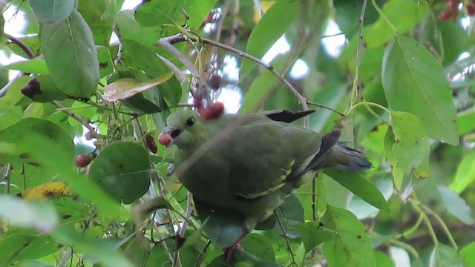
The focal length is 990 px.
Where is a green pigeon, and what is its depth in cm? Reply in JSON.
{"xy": [251, 160], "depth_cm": 131.2}
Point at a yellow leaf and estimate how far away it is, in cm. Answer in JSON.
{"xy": [131, 87], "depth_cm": 98.2}
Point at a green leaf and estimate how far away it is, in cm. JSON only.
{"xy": [419, 87], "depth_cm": 114.1}
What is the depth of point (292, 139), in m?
1.352
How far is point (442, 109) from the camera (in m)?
1.130
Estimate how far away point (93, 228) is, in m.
1.017
